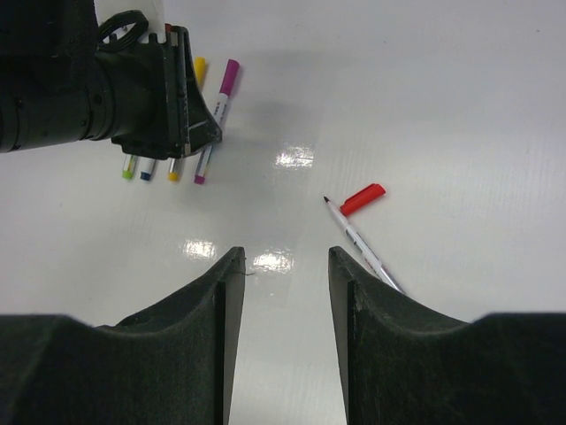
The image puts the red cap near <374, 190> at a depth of 31.0 centimeters.
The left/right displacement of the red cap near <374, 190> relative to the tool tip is 7.8 centimeters right.
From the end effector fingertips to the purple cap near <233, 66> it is 29.0 centimeters.
